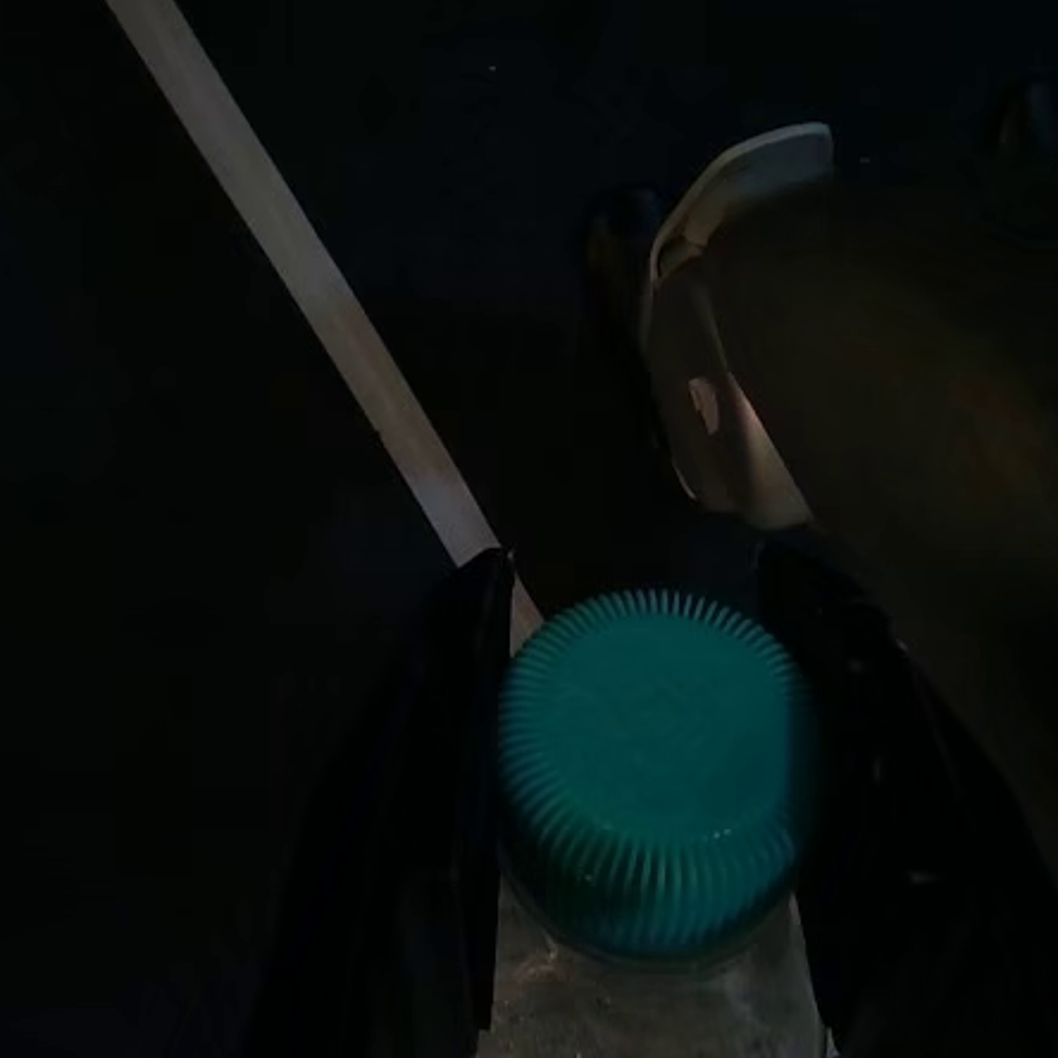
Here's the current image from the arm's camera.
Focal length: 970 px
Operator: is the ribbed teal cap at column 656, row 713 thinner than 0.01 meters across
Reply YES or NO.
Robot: NO
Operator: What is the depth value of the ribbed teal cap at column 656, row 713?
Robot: 83 millimeters
